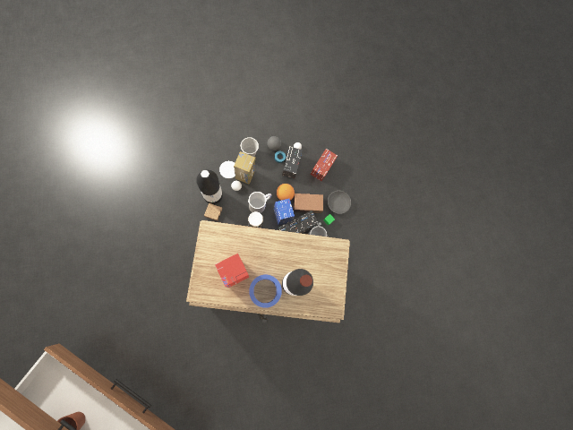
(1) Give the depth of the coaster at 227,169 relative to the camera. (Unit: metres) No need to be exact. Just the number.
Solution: 1.7
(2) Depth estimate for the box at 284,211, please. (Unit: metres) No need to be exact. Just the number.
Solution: 1.6
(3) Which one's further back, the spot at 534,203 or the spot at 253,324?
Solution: spot at 534,203
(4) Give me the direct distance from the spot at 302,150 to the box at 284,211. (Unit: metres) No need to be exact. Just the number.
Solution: 0.3
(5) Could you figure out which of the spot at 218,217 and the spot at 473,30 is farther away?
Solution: spot at 473,30
